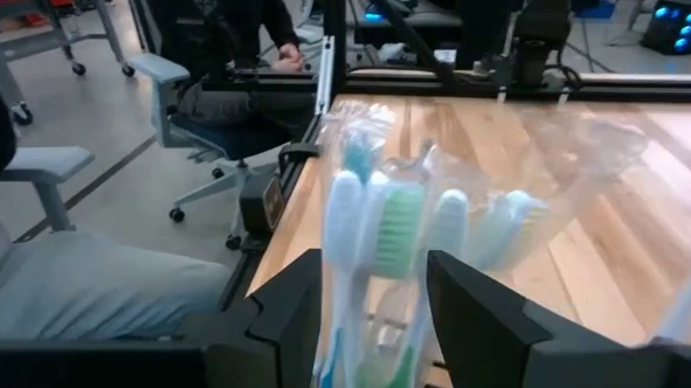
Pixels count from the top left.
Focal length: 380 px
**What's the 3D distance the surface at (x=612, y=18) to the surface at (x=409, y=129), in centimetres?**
696 cm.

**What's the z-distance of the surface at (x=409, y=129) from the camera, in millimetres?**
614 mm.

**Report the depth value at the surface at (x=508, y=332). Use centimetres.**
6 cm.

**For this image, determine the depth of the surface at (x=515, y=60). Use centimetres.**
71 cm.

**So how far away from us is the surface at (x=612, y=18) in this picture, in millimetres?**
5789 mm.

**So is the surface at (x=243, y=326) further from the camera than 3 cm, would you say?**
Yes.

